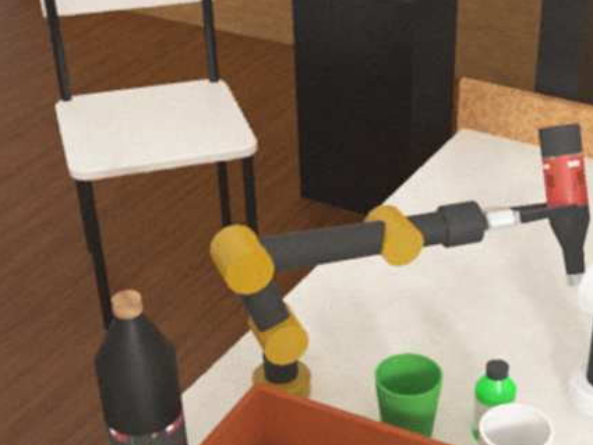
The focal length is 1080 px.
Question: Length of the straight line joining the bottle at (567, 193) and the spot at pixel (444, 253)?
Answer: about 0.34 m

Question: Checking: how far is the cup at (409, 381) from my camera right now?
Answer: about 1.39 m

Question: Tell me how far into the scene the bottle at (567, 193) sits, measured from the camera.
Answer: about 1.49 m

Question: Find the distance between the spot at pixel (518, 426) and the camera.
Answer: about 1.31 m

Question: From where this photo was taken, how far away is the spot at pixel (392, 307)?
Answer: about 1.66 m

